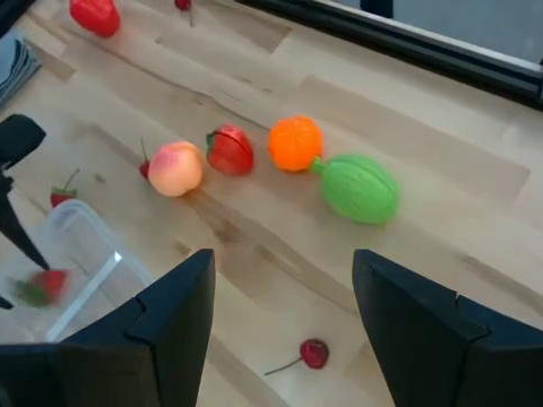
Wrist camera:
Between point (510,320) and point (249,153), the one that lies farther from the camera is point (249,153).
Seen from the camera, point (396,308) lies at a depth of 3.2 inches.
From the look of it, point (505,147) is 12.4 inches from the camera.
The z-distance from the camera to point (463,289) is 11.2 inches.
The distance between the lens and point (106,132) is 17.3 inches.
From the look of it, point (164,239) is 14.4 inches from the camera.
